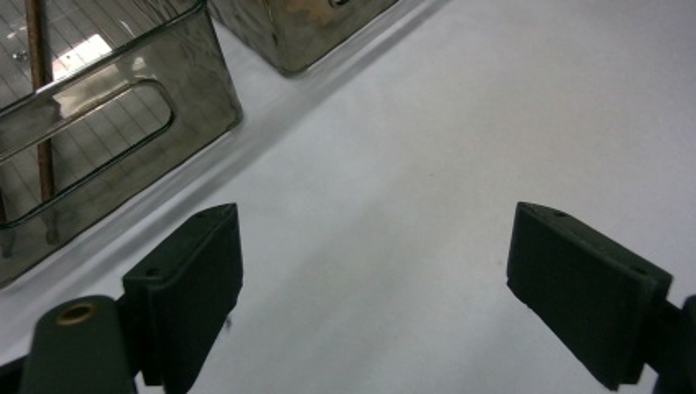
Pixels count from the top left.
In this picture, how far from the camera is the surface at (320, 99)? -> Around 0.213 meters
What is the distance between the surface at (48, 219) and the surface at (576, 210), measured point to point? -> Around 0.254 meters
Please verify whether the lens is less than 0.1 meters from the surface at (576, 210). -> No
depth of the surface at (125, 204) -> Around 0.183 meters
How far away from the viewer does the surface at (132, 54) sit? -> Around 0.129 meters
